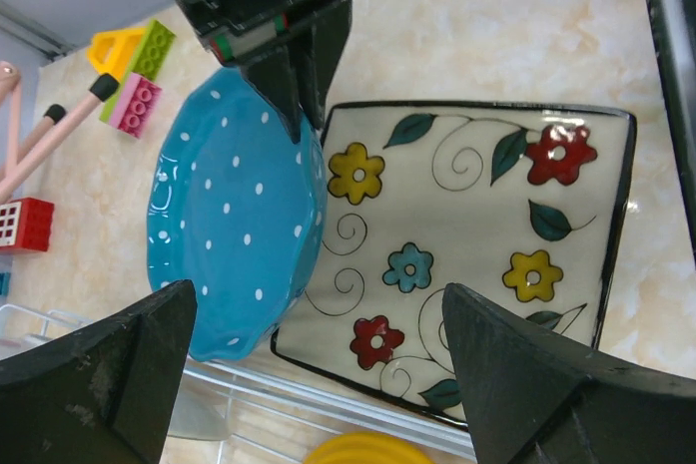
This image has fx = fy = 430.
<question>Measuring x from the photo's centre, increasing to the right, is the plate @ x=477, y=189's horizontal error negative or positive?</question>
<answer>Positive</answer>
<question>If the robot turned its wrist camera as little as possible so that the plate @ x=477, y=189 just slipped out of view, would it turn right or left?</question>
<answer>Left</answer>
